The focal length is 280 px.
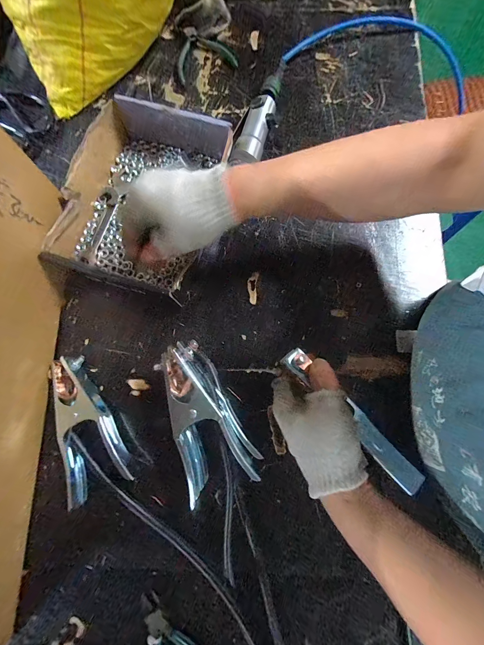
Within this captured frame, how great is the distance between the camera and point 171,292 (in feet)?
1.069

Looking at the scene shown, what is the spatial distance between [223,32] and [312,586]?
2.694ft

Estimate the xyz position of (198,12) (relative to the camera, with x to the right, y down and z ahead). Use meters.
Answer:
(-0.072, -0.522, 0.471)

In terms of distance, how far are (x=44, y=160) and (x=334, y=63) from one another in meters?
0.496

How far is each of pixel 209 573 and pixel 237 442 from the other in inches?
5.46

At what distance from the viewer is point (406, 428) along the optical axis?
335 mm

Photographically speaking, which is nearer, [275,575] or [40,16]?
[275,575]

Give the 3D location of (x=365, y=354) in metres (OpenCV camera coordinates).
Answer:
(0.162, 0.042, 0.371)

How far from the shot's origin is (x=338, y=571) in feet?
1.077

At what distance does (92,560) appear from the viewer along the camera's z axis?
1.057ft

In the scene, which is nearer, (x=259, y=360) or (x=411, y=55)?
(x=259, y=360)

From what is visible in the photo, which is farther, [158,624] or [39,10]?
[39,10]

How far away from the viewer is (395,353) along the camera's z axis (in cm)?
36.8

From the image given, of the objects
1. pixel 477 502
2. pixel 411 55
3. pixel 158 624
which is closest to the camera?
pixel 477 502

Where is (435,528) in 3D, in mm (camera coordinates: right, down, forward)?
(188, 200, 277)

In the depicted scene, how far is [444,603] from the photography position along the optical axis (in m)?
0.228

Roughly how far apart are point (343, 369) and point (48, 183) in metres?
0.443

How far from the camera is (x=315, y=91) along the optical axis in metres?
0.456

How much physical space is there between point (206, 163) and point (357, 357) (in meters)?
0.357

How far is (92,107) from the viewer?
451 mm

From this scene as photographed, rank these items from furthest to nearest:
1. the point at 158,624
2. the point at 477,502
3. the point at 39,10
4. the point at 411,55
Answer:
1. the point at 411,55
2. the point at 39,10
3. the point at 158,624
4. the point at 477,502

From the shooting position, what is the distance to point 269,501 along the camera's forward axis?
13.21 inches

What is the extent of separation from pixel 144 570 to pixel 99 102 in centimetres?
66.0
